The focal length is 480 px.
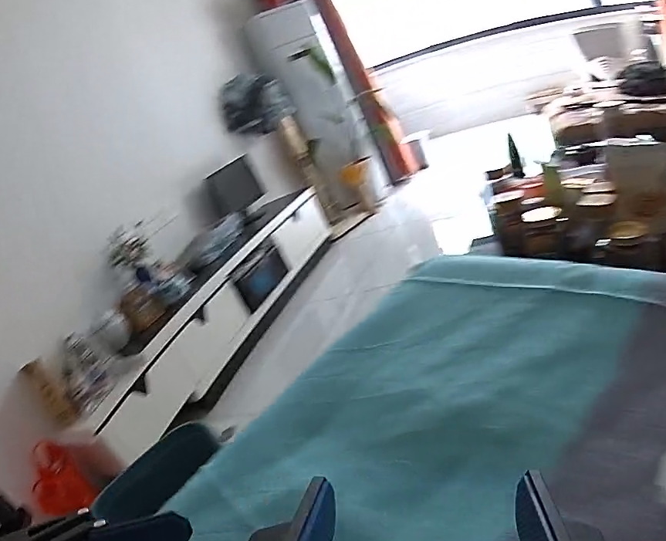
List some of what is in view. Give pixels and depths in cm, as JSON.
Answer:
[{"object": "white TV cabinet", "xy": [204, 316], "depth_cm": 208.3}, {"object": "cluttered coffee table", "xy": [605, 208], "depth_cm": 83.9}]

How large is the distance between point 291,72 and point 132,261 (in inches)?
74.55

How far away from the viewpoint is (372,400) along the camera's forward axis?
0.974 ft

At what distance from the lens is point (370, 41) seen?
15.013 ft

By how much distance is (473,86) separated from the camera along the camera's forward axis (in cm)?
446.1

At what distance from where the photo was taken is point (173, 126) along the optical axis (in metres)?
2.630

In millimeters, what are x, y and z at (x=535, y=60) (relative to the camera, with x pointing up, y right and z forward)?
(2214, 1877, 4141)

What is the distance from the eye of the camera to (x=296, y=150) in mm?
3275

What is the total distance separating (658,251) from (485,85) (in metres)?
4.189

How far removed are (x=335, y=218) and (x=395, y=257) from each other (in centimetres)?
99.1

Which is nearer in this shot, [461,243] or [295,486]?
[295,486]

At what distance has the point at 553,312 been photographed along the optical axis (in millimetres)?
285

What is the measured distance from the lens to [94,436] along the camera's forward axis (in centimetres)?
149.0

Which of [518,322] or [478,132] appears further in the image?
[478,132]

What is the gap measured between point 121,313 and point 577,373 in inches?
81.32

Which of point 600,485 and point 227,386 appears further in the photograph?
point 227,386

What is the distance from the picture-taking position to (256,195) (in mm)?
3020

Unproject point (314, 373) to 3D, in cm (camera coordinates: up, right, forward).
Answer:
(-7.7, -1.5, 35.7)
